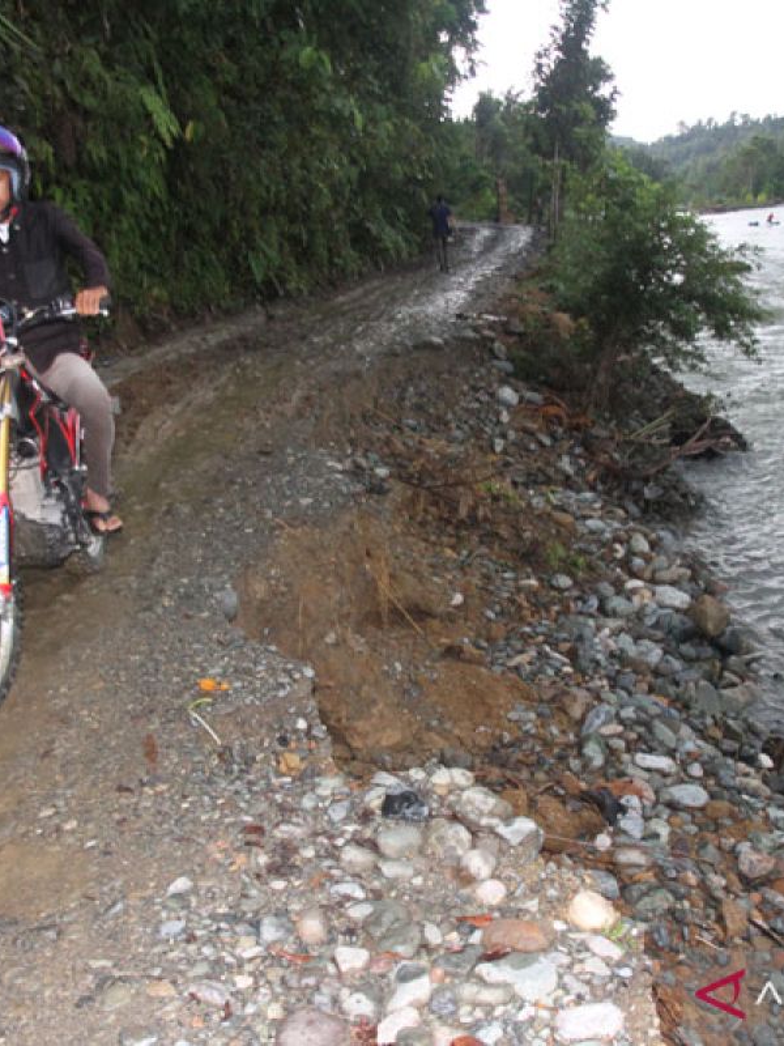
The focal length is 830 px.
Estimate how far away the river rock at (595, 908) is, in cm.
316.8
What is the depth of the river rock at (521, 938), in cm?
299.6
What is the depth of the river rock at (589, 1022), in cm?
268.0
